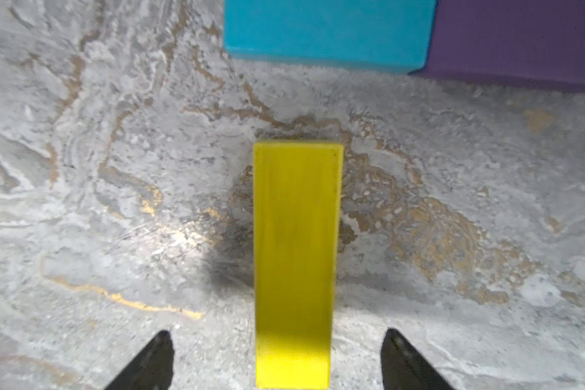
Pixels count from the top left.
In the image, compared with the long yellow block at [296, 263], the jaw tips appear lower.
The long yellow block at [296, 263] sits 2.7 cm from the gripper's fingertips.
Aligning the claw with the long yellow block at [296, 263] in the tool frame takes 0.4 cm right and 2.5 cm up.
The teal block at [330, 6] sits 10.2 cm from the gripper's fingertips.
